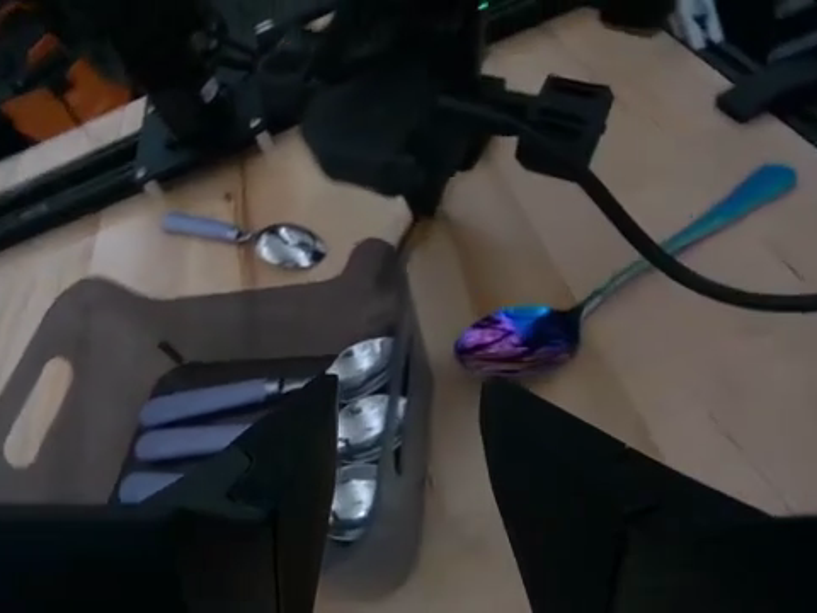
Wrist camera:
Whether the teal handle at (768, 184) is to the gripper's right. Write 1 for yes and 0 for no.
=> 1
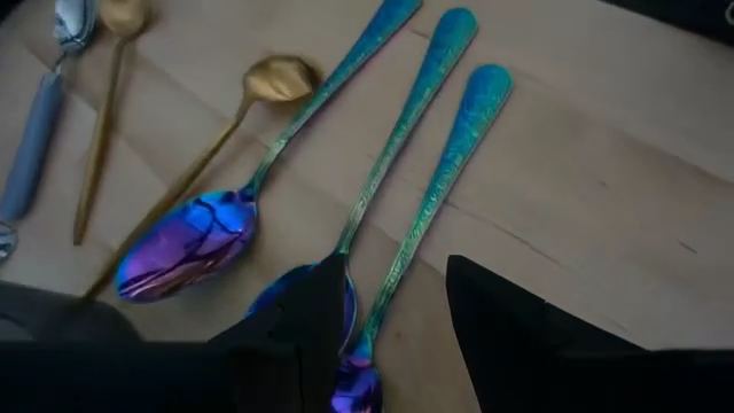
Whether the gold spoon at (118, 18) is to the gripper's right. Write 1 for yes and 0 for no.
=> 0
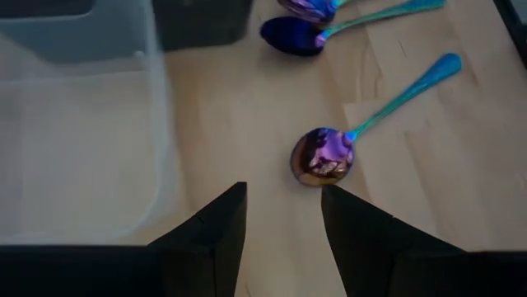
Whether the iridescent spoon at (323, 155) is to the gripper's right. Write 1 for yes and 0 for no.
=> 1
